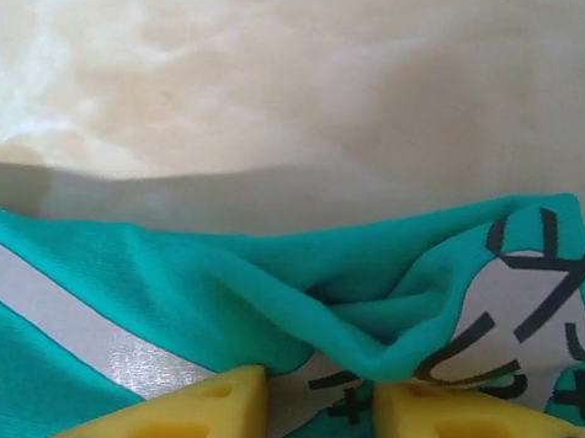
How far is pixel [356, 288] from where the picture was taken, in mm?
~88 mm
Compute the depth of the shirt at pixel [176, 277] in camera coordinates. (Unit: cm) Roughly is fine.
~9 cm
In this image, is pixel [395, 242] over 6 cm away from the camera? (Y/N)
Y
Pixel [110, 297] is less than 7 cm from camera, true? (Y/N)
N
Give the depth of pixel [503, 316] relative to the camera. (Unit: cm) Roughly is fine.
~7 cm
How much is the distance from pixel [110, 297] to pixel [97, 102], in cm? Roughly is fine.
~4 cm
